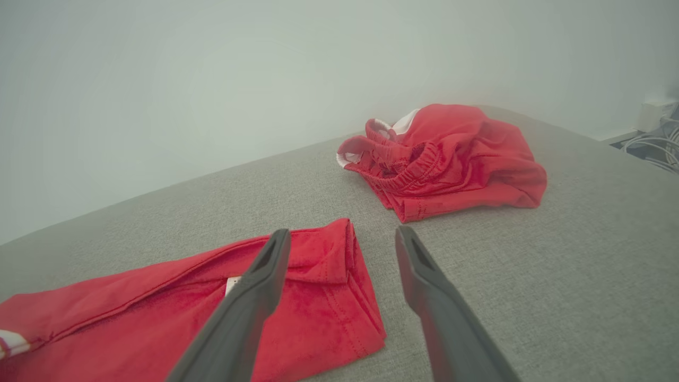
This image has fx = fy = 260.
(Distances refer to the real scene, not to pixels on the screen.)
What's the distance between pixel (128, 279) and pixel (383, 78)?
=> Roughly 55.6 centimetres
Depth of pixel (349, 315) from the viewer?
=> Roughly 17.1 centimetres
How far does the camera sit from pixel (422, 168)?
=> Roughly 22.4 centimetres
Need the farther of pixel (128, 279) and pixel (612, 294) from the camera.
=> Pixel (128, 279)
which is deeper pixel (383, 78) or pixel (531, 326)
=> Pixel (383, 78)
